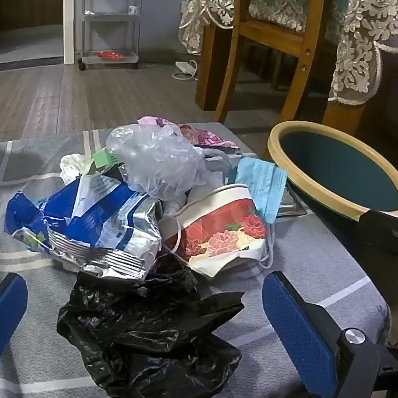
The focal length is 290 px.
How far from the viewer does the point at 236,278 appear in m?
0.260

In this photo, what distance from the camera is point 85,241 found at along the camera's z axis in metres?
0.151

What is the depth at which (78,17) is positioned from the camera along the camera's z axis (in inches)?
53.92

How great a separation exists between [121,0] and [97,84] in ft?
2.129

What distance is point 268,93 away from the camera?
1.568 metres

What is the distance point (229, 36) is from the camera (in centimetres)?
98.7

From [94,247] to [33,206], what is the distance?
4.9 centimetres

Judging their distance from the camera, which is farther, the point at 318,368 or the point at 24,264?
the point at 24,264

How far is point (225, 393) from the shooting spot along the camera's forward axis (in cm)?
17.2

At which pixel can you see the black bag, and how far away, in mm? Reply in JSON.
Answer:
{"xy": [148, 341], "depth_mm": 152}

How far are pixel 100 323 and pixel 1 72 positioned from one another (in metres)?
1.824

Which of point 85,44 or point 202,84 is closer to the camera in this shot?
point 202,84

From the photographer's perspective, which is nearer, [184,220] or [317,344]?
[317,344]

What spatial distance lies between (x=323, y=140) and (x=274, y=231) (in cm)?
29.8

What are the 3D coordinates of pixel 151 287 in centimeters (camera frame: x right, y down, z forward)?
(-3.1, 6.0, 19.0)

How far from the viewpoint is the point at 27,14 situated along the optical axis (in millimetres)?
2428

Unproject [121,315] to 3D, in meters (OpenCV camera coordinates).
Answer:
(-0.045, 0.073, 0.166)

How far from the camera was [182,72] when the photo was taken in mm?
1587
